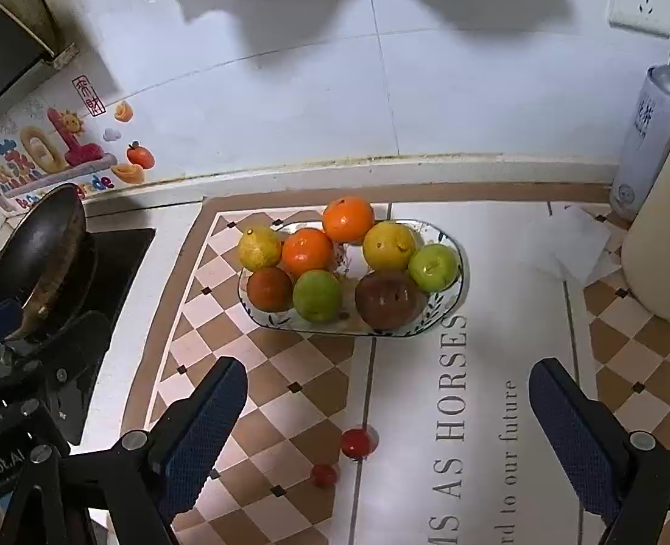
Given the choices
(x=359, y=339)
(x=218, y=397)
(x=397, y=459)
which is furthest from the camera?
(x=359, y=339)

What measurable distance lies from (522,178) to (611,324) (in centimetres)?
24.9

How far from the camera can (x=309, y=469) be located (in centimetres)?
36.1

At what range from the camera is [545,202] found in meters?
0.463

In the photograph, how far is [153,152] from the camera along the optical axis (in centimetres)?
58.2

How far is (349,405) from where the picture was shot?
15.40 inches

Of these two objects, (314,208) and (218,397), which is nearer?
(218,397)

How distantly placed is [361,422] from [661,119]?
1.562ft

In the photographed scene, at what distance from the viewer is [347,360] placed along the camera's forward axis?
0.420 m

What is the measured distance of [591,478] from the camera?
0.199 feet

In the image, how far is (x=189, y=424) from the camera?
3.25 inches

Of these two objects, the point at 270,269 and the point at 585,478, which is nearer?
the point at 585,478

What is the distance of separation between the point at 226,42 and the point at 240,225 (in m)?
0.284

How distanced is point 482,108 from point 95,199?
78.5 cm

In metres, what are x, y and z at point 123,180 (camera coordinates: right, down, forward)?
(-0.433, -0.177, 0.659)

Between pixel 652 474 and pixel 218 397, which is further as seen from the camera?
pixel 218 397

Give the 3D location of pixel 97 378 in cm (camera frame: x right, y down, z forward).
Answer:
(-38.4, 16.9, 49.9)

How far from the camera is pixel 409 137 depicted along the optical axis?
0.484 metres

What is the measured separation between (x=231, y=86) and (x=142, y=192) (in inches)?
12.87

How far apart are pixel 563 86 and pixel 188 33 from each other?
1.562 ft

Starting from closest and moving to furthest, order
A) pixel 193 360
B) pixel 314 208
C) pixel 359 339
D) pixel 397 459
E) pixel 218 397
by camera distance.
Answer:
pixel 218 397
pixel 397 459
pixel 359 339
pixel 193 360
pixel 314 208

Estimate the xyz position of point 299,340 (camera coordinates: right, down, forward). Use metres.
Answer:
(-0.044, 0.082, 0.451)

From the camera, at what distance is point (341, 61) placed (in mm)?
402
